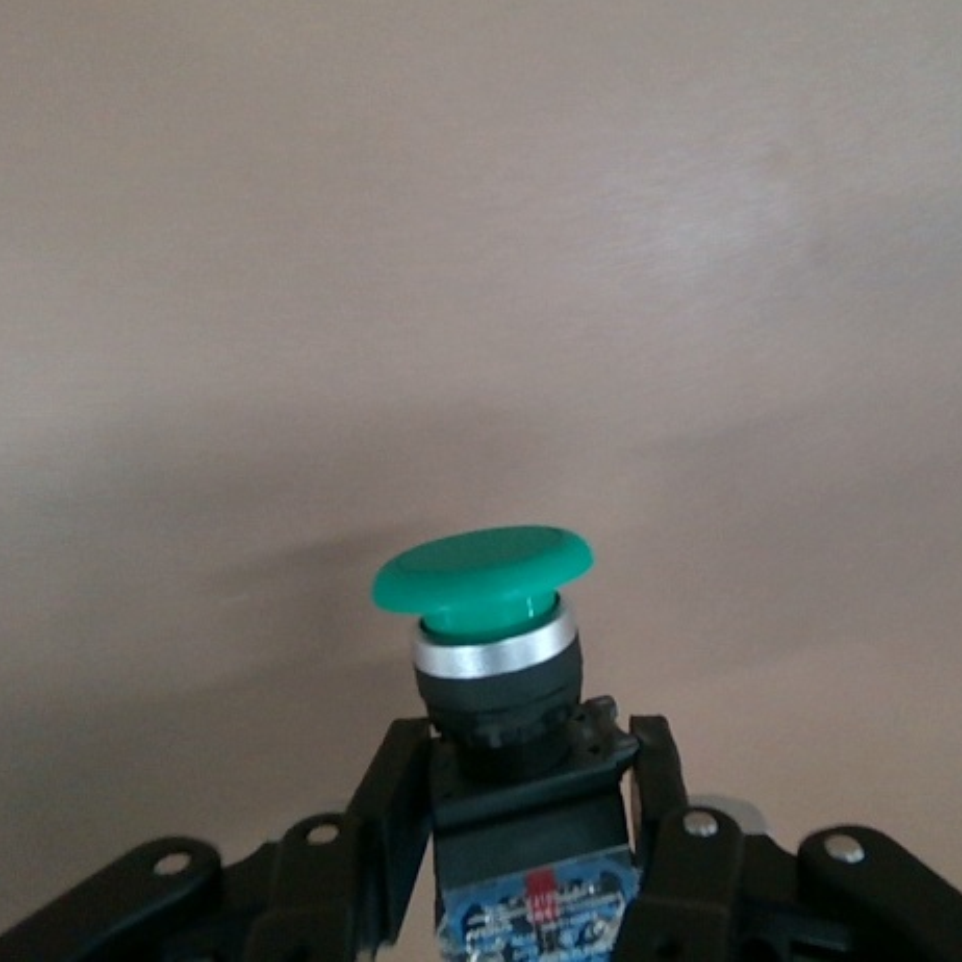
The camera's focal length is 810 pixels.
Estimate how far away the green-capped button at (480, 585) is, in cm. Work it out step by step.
Actual size ≈ 3.5 cm
Endpoints: (373, 599), (584, 573)
Size in the image = √((584 - 373)² + (599 - 573)²) = 213 px
Distance = focal length · actual size / size in the image = 810 · 3.5 / 213 = 13.3 cm
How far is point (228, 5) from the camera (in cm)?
22.0
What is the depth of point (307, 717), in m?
0.250
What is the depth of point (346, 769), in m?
0.254
